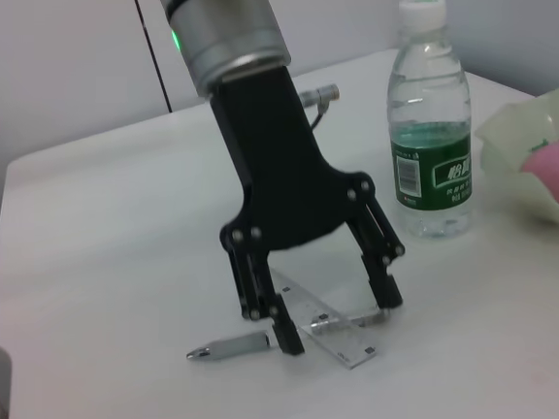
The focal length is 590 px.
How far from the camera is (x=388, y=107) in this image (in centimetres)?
43.4

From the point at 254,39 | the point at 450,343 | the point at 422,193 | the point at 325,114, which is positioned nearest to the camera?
the point at 254,39

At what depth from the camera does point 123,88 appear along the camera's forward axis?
80.0 cm

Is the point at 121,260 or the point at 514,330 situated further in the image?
the point at 121,260

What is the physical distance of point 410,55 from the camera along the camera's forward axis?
407mm

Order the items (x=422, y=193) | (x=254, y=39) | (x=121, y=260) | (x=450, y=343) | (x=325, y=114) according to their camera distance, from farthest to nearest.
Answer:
(x=325, y=114) → (x=121, y=260) → (x=422, y=193) → (x=450, y=343) → (x=254, y=39)

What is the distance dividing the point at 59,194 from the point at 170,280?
0.254 meters

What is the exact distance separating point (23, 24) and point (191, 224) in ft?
1.216

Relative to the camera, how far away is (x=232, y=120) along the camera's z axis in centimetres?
30.7

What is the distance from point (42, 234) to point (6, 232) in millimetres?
48

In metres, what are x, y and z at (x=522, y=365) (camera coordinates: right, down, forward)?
(0.141, 0.090, 0.341)

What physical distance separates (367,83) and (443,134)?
0.406 metres

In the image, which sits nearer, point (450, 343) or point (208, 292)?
point (450, 343)

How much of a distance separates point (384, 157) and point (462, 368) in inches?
11.52

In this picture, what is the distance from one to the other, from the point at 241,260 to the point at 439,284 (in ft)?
0.553

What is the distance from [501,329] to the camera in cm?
36.8

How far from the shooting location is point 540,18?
2.133 feet

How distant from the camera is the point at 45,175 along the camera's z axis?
0.720 metres

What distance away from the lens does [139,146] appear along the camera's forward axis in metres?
0.749

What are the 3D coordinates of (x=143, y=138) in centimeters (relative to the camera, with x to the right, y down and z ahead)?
(-17.7, -9.3, 77.0)

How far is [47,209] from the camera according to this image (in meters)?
0.635

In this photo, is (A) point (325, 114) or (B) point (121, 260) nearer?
(B) point (121, 260)

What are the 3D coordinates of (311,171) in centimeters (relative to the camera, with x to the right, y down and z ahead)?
(1.7, -2.1, 31.7)
